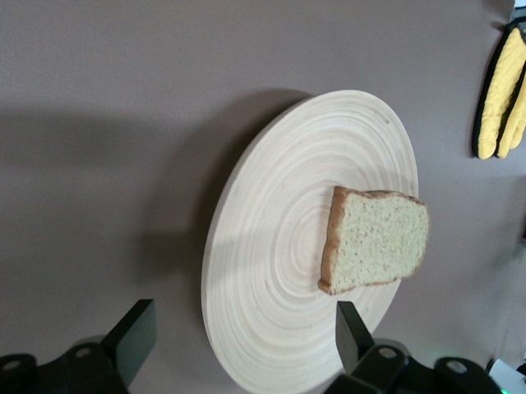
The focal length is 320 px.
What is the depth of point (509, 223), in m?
0.873
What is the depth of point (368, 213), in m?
0.346
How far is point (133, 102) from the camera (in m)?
0.211
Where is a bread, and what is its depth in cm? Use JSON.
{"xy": [376, 229], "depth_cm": 35.8}
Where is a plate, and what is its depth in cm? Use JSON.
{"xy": [269, 318], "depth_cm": 30.7}
